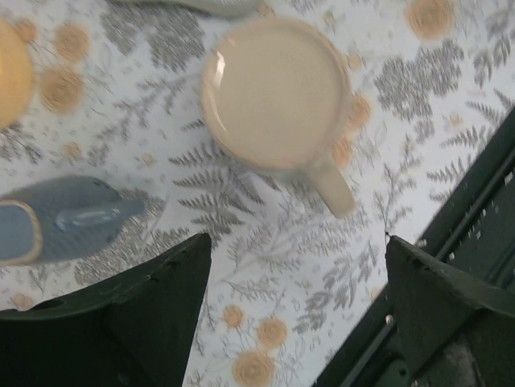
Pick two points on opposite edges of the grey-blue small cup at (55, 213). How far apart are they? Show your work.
Real span ≈ 6.0 cm
Edges: (49, 180), (65, 261)
Span in pixels = √((65 - 49)² + (261 - 180)²) = 83 px
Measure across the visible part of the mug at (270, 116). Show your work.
Real span ≈ 6.9 cm
Edges: (204, 118), (349, 115)
Span in pixels = √((349 - 204)² + (118 - 115)²) = 145 px
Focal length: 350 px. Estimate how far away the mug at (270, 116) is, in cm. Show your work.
Depth = focal length · real span / span in pixels = 350 · 6.9 / 145 = 16.7 cm
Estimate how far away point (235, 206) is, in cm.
31.0
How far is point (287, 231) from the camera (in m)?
0.314
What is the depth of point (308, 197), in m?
0.312
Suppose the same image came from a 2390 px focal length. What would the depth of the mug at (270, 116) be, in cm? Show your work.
Depth = focal length · real span / span in pixels = 2390 · 6.9 / 145 = 113.7 cm
